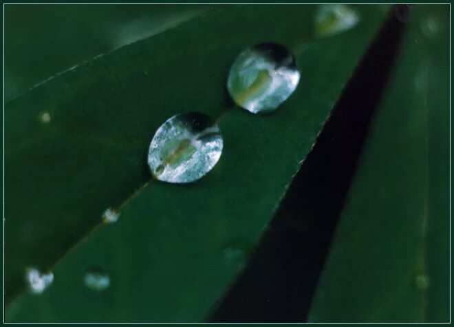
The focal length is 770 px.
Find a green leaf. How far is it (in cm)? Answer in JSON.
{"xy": [112, 165], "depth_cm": 3.6}
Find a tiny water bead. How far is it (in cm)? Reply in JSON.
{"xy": [185, 148], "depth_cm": 3.8}
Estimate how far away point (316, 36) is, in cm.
3.7
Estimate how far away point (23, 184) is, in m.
0.037
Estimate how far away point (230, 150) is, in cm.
3.7
